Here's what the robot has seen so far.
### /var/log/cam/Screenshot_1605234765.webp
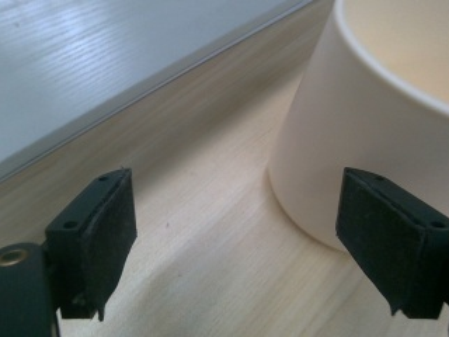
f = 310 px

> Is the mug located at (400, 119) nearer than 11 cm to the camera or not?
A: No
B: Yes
B: Yes
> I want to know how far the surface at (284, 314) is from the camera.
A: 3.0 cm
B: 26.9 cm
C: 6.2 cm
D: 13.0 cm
D: 13.0 cm
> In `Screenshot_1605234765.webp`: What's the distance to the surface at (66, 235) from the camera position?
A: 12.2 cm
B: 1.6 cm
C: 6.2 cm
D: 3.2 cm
C: 6.2 cm
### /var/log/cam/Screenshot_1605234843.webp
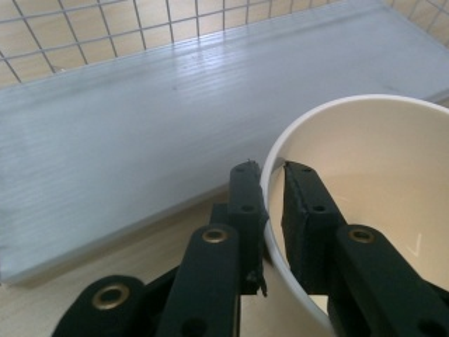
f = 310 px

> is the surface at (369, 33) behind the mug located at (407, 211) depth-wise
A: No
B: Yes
B: Yes
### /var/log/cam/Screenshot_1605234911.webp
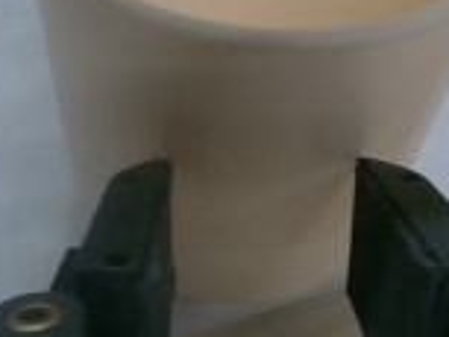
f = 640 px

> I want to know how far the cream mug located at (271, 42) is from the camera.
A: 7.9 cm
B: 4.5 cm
A: 7.9 cm
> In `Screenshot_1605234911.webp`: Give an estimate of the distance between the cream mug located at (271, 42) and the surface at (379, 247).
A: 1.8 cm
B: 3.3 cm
B: 3.3 cm
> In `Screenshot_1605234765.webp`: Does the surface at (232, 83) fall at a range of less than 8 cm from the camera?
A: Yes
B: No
B: No
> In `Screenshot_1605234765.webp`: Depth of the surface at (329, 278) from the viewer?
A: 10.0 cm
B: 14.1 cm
B: 14.1 cm
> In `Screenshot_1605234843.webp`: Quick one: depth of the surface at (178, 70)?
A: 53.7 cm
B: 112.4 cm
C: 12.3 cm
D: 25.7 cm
D: 25.7 cm
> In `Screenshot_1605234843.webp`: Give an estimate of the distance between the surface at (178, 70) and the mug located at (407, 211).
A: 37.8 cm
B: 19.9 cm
B: 19.9 cm
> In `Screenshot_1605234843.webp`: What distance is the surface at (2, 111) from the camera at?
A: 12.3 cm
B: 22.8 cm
B: 22.8 cm
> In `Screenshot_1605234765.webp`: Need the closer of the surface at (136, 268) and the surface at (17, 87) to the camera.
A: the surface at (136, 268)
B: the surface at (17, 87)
A: the surface at (136, 268)
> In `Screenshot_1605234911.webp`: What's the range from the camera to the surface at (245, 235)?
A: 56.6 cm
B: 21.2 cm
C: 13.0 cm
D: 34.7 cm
C: 13.0 cm
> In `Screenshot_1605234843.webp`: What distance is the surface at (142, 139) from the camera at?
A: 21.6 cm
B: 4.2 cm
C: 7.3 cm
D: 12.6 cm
A: 21.6 cm
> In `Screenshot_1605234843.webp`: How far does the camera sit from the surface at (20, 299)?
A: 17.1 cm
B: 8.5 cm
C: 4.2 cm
A: 17.1 cm
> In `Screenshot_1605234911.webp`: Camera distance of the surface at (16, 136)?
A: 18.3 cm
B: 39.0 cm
A: 18.3 cm
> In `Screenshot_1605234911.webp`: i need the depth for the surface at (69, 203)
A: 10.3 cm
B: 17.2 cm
B: 17.2 cm
